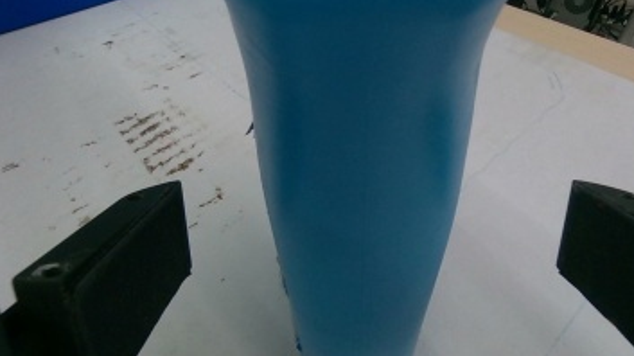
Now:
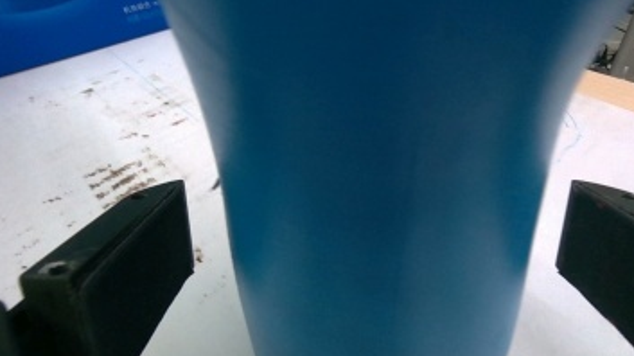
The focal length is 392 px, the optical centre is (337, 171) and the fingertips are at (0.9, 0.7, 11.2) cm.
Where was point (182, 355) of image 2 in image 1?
[209, 270]
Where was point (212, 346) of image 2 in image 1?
[236, 263]
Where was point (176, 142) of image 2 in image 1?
[195, 94]
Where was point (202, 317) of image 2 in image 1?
[224, 242]
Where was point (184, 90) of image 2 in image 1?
[199, 45]
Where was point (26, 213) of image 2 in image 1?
[67, 154]
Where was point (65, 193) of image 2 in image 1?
[99, 138]
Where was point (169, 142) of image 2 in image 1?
[188, 94]
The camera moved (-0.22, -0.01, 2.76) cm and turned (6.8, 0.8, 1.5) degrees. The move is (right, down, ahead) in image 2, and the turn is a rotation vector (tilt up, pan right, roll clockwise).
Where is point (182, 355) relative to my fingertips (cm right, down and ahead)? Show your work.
Same point in image 1: (209, 270)
Lens distortion: small
With the camera's turn undone = (209, 270) rotated by (-6.8, -0.8, -1.5) degrees = (201, 325)
Parallax in y = 325 - 355 = -30 px
Pixels from centre = 325 - 171 = 154 px
Depth = (focal length × move down - pixels from centre × move ahead) / parallax = (392 × (-0.01) - 154 × 2.76) / (-30) = (-3.92 - 425.04) / (-30) = -428.96 / (-30) = 14.3 cm
Right of the camera = (x - centre x) × depth / focal length = (182 - 337) × 14.3 / 392 = -5.7 cm
Down from the camera = (y - centre y) × depth / focal length = (355 - 171) × 14.3 / 392 = 6.7 cm
Offset = (right, down, depth) - fingertips = (-5.7, 6.7, 14.3) - (0.9, 0.7, 11.2) = (-6.6, 6.0, 3.1) cm
Between the fingers? no
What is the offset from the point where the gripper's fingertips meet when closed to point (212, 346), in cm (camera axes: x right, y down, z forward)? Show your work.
Same point in image 1: (236, 263)
Lens distortion: small
With the camera's turn undone = (236, 263) rotated by (-6.8, -0.8, -1.5) degrees = (229, 317)
Parallax in y = 317 - 346 = -29 px
Pixels from centre = 317 - 171 = 146 px
Depth = (focal length × move down - pixels from centre × move ahead) / parallax = (392 × (-0.01) - 146 × 2.76) / (-29) = (-3.92 - 402.96) / (-29) = -406.88 / (-29) = 14.0 cm
Right of the camera = (x - centre x) × depth / focal length = (212 - 337) × 14.0 / 392 = -4.5 cm
Down from the camera = (y - centre y) × depth / focal length = (346 - 171) × 14.0 / 392 = 6.2 cm
Offset = (right, down, depth) - fingertips = (-4.5, 6.2, 14.0) - (0.9, 0.7, 11.2) = (-5.4, 5.5, 2.8) cm
Between the fingers? no
